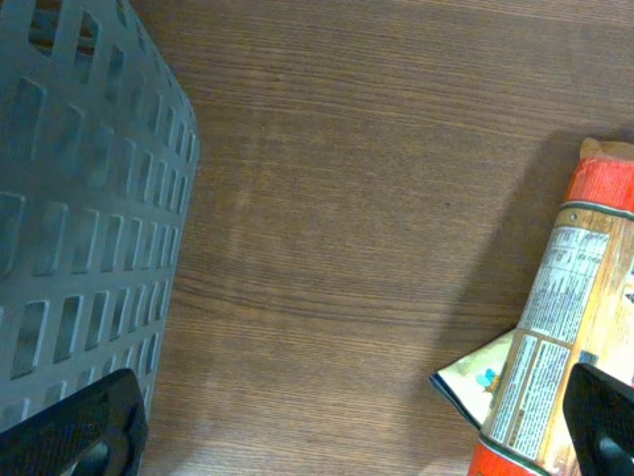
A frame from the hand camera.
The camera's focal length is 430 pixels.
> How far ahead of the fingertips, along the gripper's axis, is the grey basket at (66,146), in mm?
roughly 88 millimetres
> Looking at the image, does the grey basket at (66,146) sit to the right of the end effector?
no
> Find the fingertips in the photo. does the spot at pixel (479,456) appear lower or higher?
lower
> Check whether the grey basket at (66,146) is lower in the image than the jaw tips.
no
